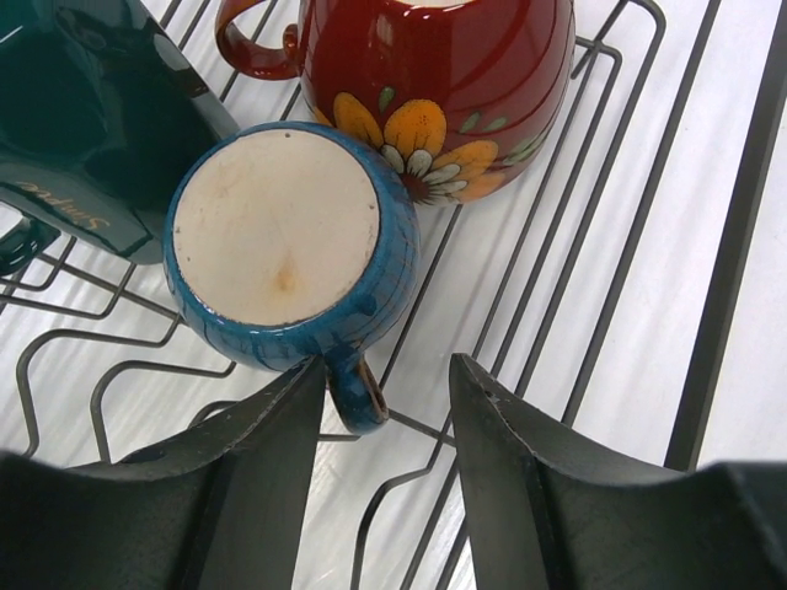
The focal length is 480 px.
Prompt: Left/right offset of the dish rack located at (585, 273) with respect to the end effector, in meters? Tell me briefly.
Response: 0.094 m to the right, roughly.

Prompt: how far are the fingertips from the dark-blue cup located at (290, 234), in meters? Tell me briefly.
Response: roughly 0.048 m

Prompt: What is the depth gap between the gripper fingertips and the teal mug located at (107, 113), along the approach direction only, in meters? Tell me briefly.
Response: About 0.048 m along the axis.

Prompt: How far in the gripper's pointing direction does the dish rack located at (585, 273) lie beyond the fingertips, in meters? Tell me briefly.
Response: Estimated 0.073 m.

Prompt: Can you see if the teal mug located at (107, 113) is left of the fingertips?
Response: yes

